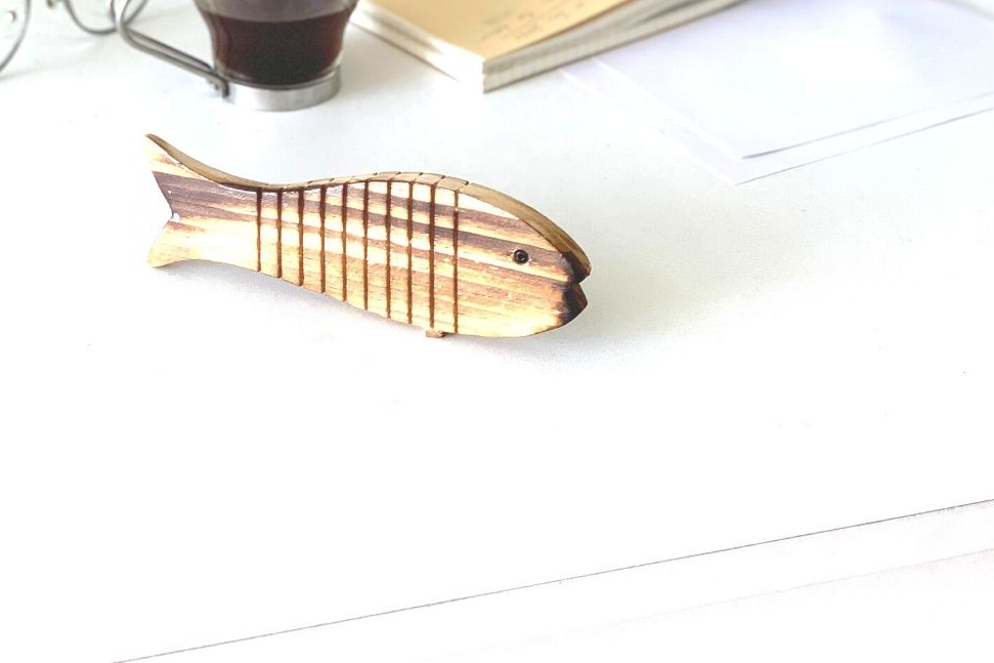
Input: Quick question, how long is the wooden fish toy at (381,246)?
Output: 125 millimeters
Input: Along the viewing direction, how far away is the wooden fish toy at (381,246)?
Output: 663 millimeters
